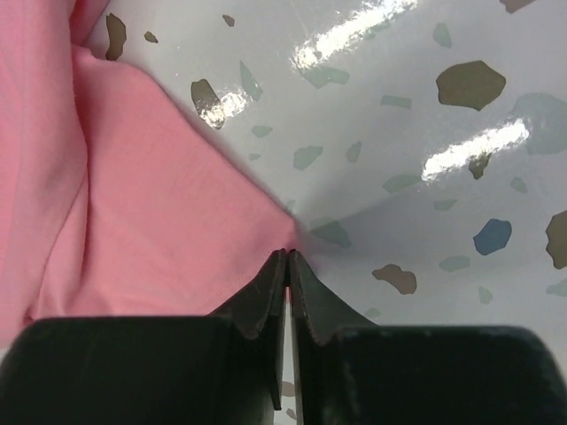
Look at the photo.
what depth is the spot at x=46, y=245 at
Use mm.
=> 182 mm
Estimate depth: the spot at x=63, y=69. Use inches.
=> 5.2 in
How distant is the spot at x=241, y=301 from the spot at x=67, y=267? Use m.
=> 0.145 m
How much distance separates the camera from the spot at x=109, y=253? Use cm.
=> 18.7 cm
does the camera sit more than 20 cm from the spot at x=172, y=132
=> nope
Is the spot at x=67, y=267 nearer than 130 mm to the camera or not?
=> nope
